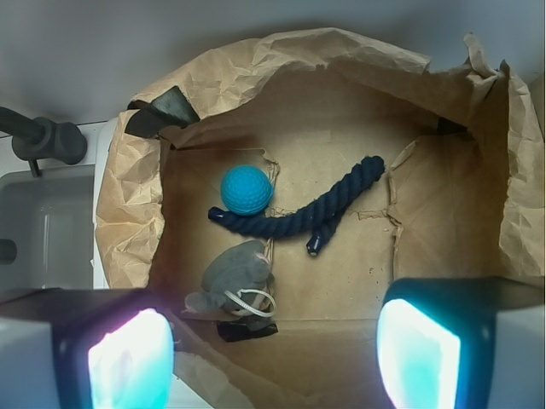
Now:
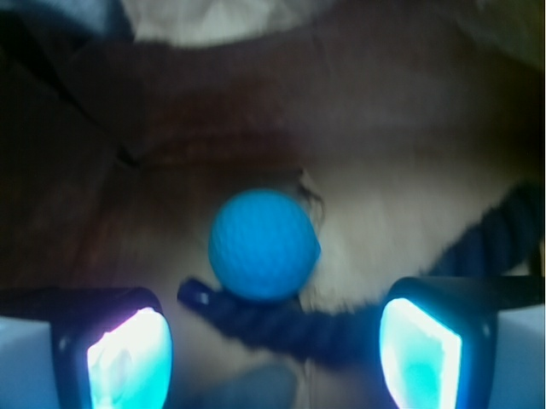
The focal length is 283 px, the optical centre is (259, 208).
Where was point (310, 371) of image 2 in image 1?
[270, 244]
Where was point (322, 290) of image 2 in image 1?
[276, 209]
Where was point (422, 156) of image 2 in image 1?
[334, 133]
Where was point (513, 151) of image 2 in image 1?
[389, 127]
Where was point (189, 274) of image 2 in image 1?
[212, 206]
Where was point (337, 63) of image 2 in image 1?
[279, 90]
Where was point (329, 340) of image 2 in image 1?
[275, 229]
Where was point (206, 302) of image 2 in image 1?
[221, 216]
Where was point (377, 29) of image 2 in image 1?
[295, 78]
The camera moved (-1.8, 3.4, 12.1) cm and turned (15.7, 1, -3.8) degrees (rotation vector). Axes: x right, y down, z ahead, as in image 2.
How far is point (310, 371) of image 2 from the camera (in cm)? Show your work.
Same point in image 1: (270, 244)
Lens distortion: small
With the camera's turn undone = (270, 244) rotated by (-15.7, -1, 3.8) degrees = (260, 328)
Disparity in x = 260 - 310 = -50 px
Pixels from centre = 260 - 259 = 1 px
Depth = (focal length · move right - pixels from centre · move ahead) / disparity = (283 · (-1.8) - 1 · 12.1) / (-50) = (-509.4 - 12.1) / (-50) = -521.5 / (-50) = 10.4 cm
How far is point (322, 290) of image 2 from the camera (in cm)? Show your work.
Same point in image 1: (276, 209)
Lens distortion: small
With the camera's turn undone = (276, 209) rotated by (-15.7, -1, 3.8) degrees = (269, 290)
Disparity in x = 269 - 322 = -53 px
Pixels from centre = 269 - 259 = 10 px
Depth = (focal length · move right - pixels from centre · move ahead) / disparity = (283 · (-1.8) - 10 · 12.1) / (-53) = (-509.4 - 121) / (-53) = -630.4 / (-53) = 11.9 cm
